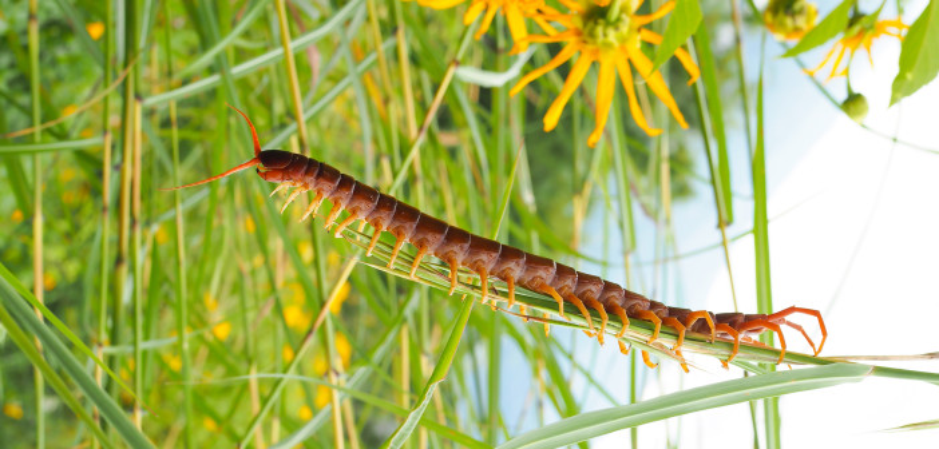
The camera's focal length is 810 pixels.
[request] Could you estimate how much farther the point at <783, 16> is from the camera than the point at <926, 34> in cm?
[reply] In this image, the point at <783, 16> is behind the point at <926, 34> by roughly 13.3 cm.
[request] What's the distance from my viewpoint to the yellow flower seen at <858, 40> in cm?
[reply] Seen from the camera, the yellow flower seen at <858, 40> lies at a depth of 26.9 cm.
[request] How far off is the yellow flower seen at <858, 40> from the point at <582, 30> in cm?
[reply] The segment joining the point at <582, 30> and the yellow flower seen at <858, 40> has a length of 9.4 cm.
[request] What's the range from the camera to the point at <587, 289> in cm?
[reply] The scene depth at the point at <587, 289> is 24.0 cm.
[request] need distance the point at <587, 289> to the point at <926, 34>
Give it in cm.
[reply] The actual distance between the point at <587, 289> and the point at <926, 34> is close to 10.9 cm.
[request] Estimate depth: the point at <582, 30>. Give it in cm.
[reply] The point at <582, 30> sits 25.9 cm from the camera.
